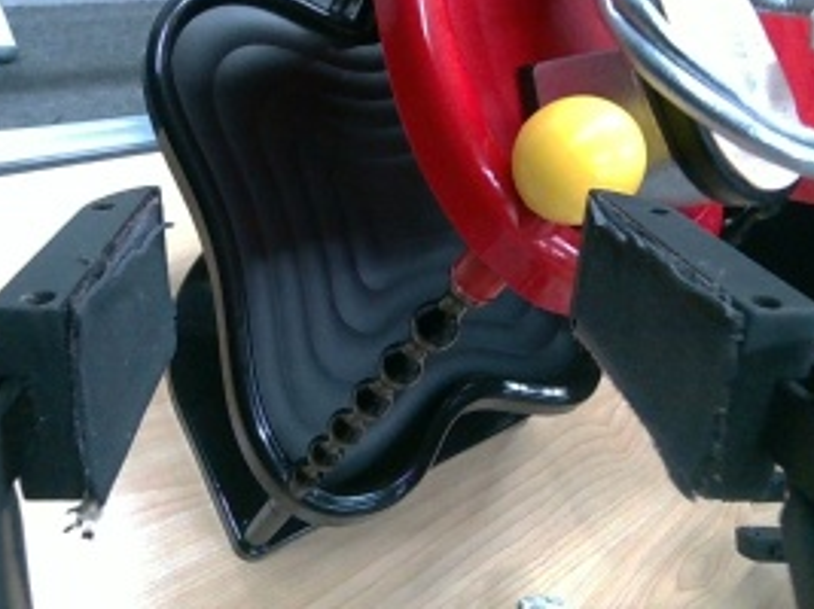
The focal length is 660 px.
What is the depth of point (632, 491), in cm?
53.1
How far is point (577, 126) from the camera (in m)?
0.155
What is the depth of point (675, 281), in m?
0.081
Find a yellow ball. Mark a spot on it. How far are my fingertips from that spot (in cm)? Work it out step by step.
Where the fingertips would meet: at (391, 255), depth ≈ 11.2 cm
Yellow ball: at (580, 144), depth ≈ 15.3 cm
Forward = object depth - fingertip depth = 15.3 - 11.2 = 4.1 cm
Right of the fingertips ≈ 4.8 cm
Down from the fingertips ≈ -2.5 cm
Distance = √(forward² + right² + down²) = √(4.1² + 4.8² + (-2.5)²) = 6.8 cm
